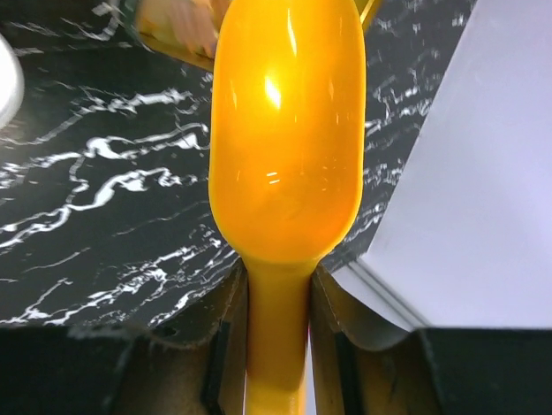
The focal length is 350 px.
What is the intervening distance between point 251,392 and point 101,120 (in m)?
0.228

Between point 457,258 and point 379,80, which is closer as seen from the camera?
point 379,80

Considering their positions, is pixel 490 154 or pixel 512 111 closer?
pixel 512 111

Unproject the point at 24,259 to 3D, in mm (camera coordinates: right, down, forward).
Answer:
(-212, 44, 291)

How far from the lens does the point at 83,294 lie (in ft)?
1.164

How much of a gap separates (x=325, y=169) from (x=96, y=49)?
20.5 cm

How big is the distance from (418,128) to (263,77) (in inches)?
22.56

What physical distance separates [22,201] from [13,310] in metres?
0.121

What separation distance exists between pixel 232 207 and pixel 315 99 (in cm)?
4.3

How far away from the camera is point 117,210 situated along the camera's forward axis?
31.9cm

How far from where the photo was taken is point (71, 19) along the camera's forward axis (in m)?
0.214

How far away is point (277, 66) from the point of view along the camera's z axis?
0.337 feet

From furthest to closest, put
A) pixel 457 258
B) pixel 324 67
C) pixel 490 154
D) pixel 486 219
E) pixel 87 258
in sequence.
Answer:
pixel 457 258, pixel 486 219, pixel 490 154, pixel 87 258, pixel 324 67

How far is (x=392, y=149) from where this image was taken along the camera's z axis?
0.590 meters

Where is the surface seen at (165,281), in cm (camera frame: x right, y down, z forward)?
(-13.5, 9.1, 42.4)

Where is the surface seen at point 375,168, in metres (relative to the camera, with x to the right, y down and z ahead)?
(0.172, -0.067, 0.594)

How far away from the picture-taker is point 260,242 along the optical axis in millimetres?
114

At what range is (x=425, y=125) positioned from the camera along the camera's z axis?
1.998 feet

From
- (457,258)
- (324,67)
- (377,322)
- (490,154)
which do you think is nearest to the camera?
(377,322)

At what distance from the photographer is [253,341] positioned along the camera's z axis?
0.399ft

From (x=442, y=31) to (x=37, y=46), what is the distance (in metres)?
0.480

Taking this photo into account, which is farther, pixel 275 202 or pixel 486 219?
pixel 486 219

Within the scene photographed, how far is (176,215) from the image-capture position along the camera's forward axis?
1.210 ft
